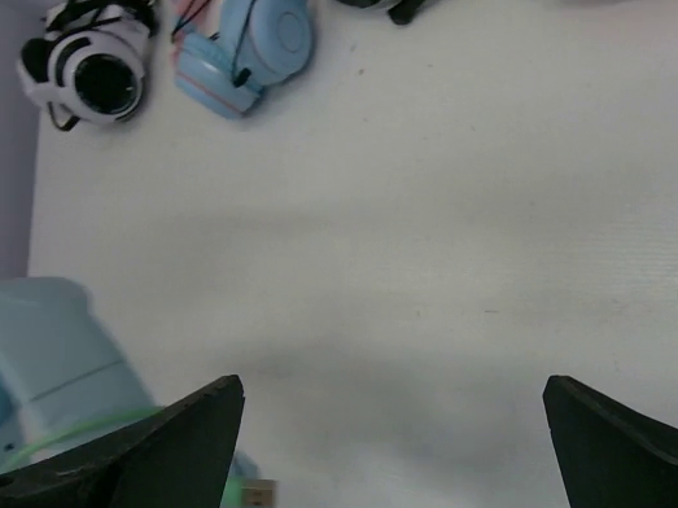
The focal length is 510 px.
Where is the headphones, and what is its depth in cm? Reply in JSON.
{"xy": [259, 46], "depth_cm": 43.8}
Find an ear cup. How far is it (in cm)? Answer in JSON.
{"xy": [202, 70], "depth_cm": 45.8}
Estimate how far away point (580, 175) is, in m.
0.363
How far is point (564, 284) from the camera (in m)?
0.364
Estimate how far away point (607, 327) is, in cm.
34.8
